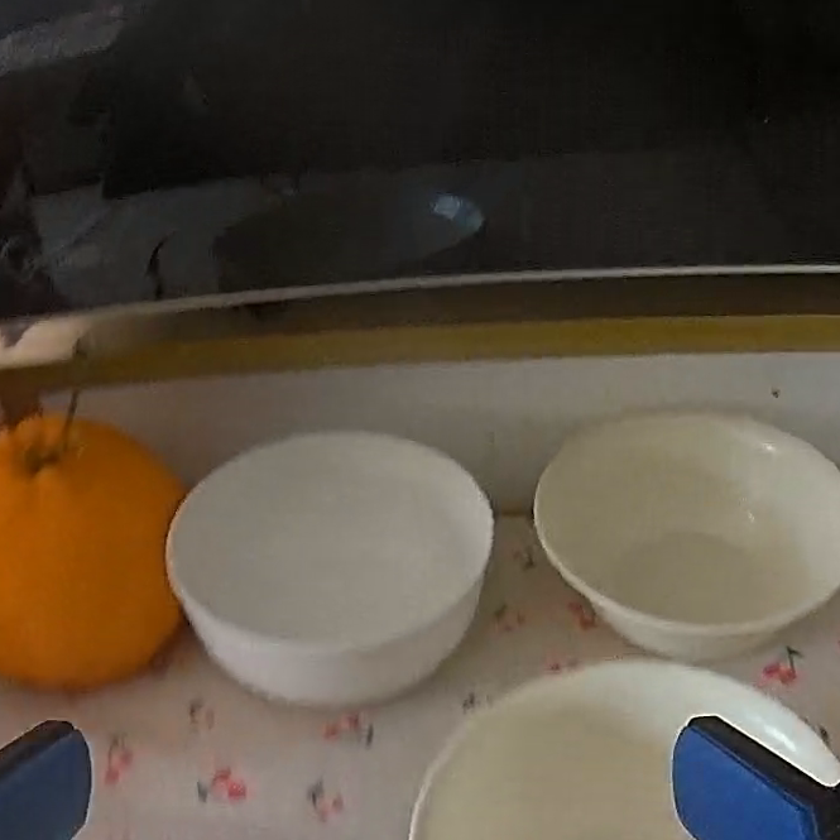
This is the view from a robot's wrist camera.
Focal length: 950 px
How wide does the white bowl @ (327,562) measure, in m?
0.106
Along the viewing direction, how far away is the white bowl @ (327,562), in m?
0.351
